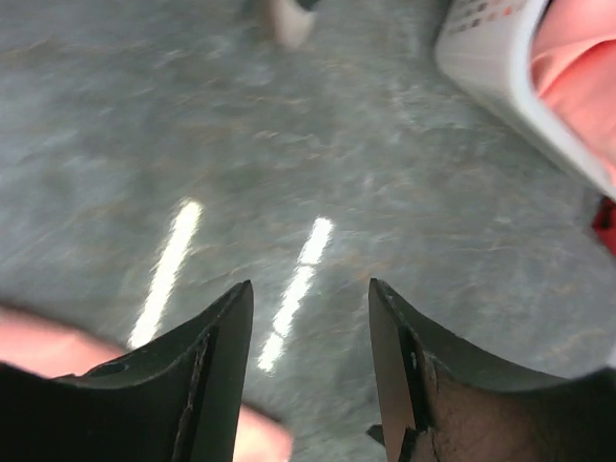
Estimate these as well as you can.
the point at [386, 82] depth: 30.6 centimetres
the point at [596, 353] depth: 67.3 centimetres
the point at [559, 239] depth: 50.0 centimetres
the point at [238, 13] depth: 24.0 centimetres
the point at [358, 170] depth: 31.6 centimetres
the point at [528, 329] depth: 52.6 centimetres
